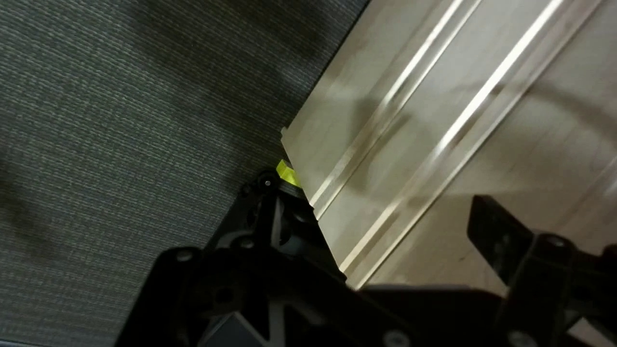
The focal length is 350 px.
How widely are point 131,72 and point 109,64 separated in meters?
0.04

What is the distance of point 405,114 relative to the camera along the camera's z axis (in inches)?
17.28

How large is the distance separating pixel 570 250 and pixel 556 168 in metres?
0.18

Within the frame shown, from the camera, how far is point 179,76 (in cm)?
73.1

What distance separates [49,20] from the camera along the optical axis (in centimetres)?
63.3

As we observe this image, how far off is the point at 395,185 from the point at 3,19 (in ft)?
2.37

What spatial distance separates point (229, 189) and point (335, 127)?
0.40 metres

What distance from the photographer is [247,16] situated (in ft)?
2.33

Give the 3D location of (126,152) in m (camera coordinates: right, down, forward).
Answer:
(-0.403, -0.048, 0.774)

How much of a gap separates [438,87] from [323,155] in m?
0.22

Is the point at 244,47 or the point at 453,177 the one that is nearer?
the point at 453,177

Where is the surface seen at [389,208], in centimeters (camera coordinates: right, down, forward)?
(8.7, 3.7, 39.1)

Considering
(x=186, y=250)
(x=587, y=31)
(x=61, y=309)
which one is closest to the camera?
(x=186, y=250)

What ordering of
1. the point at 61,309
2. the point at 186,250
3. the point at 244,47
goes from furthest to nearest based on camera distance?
1. the point at 61,309
2. the point at 244,47
3. the point at 186,250

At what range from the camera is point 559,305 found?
0.08 m

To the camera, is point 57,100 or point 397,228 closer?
point 397,228

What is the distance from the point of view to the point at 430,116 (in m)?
0.40

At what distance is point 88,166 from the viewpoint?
0.77m

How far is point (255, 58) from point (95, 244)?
1.920 ft

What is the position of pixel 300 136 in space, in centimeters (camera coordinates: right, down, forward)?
(-2.1, -7.6, 69.3)

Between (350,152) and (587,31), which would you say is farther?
(350,152)

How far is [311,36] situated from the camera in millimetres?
761

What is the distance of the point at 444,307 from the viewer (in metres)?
0.09
